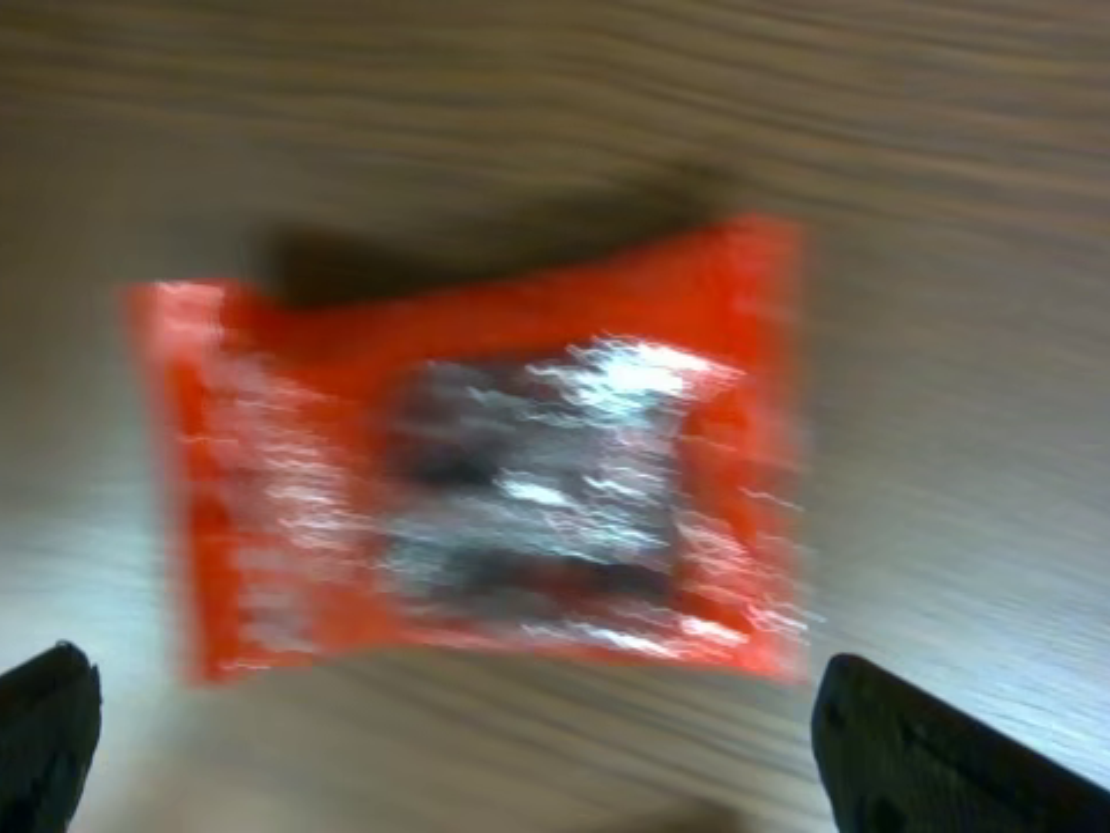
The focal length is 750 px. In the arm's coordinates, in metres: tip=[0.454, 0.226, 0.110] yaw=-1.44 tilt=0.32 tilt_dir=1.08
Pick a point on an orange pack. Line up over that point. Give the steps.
Orange pack: at (484, 461)
Where the gripper would land: (553, 478)
Offset right in the image ≈ -0.017 m
Offset up in the image ≈ 0.003 m
Image right, in the arm's axes = (cos(yaw), sin(yaw)) = (cos(-1.44), sin(-1.44)) = (0.130, -0.991)
Image up, in the arm's axes = (-sin(yaw), cos(yaw)) = (0.991, 0.130)
Move = offset right × image right + offset up × image up = -0.017 × (0.130, -0.991) + 0.003 × (0.991, 0.130) = (0.001, 0.017) m
Goal = tip + move = (0.454, 0.226) + (0.001, 0.017) = (0.455, 0.243) m
Length of the move = √(0.001² + 0.017²) = 0.017 m
Lined up before moving (within 0.02 m)? 0.017 < 0.02, so yes
